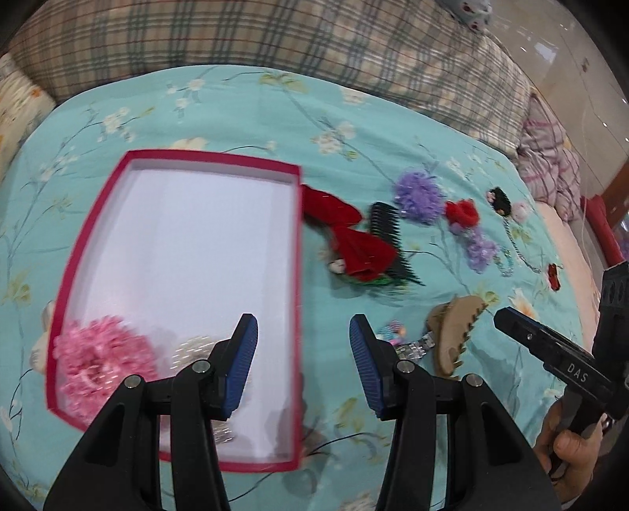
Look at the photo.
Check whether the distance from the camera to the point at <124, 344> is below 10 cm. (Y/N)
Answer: N.
